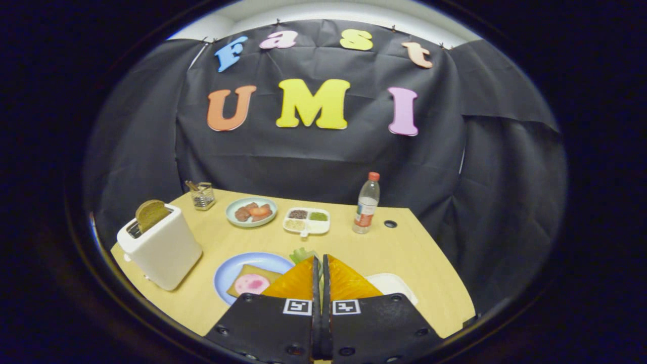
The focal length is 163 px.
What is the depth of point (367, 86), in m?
0.68
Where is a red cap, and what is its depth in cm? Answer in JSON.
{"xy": [373, 177], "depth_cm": 47.4}
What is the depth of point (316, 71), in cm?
64.7
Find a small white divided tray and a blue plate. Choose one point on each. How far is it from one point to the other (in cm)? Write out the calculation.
Small white divided tray: pixel (307, 221), depth ≈ 56.2 cm
Blue plate: pixel (263, 260), depth ≈ 34.9 cm
Offset across the image ≈ 11.9 cm
Depth offset = 56.2 − 34.9 = 21.3 cm
Distance = √(offset across the image² + depth offset²) = √(11.9² + 21.3²) = 24.4 cm
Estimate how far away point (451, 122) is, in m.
0.67
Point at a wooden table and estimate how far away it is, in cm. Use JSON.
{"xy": [404, 253], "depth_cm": 42.8}
